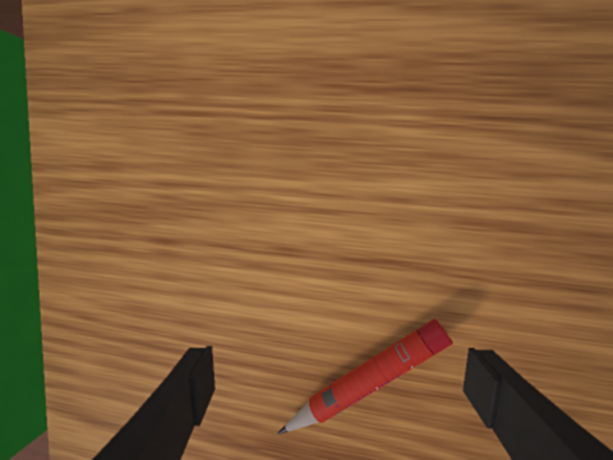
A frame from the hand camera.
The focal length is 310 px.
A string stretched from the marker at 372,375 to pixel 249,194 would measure 15.0 centimetres.
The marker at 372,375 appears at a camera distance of 20.5 centimetres.
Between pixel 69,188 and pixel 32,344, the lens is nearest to pixel 69,188.
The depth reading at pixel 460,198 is 19.7 centimetres.
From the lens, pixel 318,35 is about 19.8 centimetres away.
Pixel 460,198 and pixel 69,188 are 29.2 centimetres apart.
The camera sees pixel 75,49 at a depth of 22.8 centimetres.
